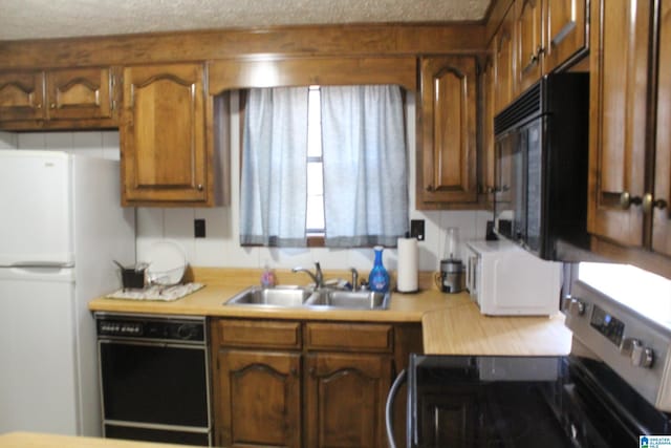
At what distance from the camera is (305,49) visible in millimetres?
2398

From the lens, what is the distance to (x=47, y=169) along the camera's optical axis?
7.50ft

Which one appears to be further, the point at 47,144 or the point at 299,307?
the point at 47,144

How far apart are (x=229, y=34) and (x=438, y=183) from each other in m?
1.35

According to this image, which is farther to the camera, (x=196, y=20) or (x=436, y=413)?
(x=196, y=20)

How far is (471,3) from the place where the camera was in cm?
213

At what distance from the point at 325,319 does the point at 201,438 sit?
35.2 inches

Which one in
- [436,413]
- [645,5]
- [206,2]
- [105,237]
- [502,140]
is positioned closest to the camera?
[645,5]

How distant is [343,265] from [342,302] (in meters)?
0.25

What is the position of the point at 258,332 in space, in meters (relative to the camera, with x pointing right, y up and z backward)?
(-0.38, -0.53, -2.26)

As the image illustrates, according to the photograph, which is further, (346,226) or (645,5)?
(346,226)

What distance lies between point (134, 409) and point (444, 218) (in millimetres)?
1975

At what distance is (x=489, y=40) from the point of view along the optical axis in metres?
2.24

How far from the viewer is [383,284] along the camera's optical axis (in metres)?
2.52

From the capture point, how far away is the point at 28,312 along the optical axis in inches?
93.2

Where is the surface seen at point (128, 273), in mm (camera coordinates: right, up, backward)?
(-1169, -278, -2600)

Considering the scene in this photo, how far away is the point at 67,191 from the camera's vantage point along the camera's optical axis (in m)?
2.29

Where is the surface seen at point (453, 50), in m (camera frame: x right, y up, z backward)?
(0.60, 0.88, -2.34)

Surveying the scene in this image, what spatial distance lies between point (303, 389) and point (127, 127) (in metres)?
1.69

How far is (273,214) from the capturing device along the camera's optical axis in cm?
272

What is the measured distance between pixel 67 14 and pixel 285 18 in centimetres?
106

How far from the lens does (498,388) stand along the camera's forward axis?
4.29 feet

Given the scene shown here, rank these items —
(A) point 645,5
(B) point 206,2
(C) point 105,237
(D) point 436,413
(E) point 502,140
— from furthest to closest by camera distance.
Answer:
(C) point 105,237
(B) point 206,2
(E) point 502,140
(D) point 436,413
(A) point 645,5
